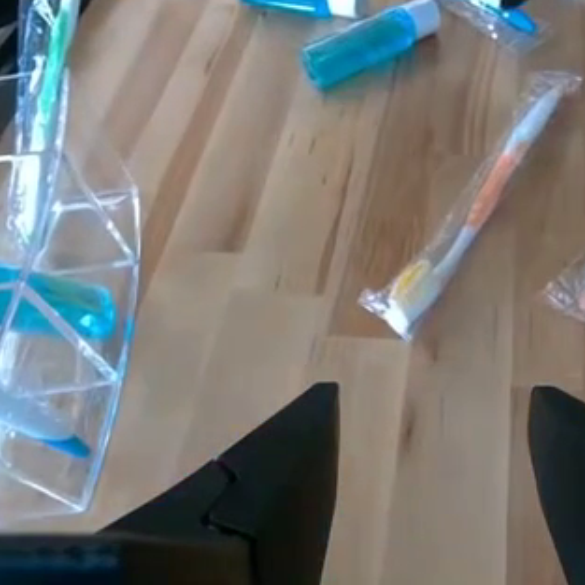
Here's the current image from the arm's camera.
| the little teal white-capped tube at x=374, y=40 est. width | 27 millimeters |
